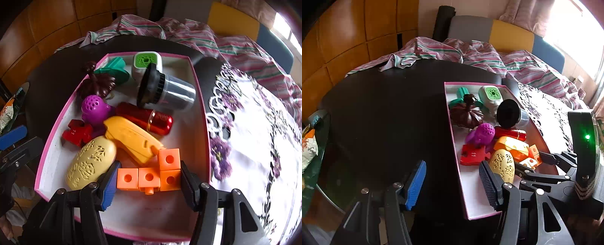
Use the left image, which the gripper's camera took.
- Check whether the yellow-orange toy at pixel x=132, y=138 measures more than 4 cm from side to side.
- No.
- In three-dimensional space, how far apart are the purple ball toy at pixel x=94, y=109 and the yellow-orange toy at pixel x=132, y=138? Roughly is fine. Use a full sentence.
- The estimated distance from the yellow-orange toy at pixel x=132, y=138 to the purple ball toy at pixel x=94, y=109 is 6 cm.
- Please report the distance between the lens and the brown pumpkin at pixel x=98, y=82. Roughly is fine. Use a full sentence.
- Looking through the camera, the brown pumpkin at pixel x=98, y=82 is about 15 cm away.
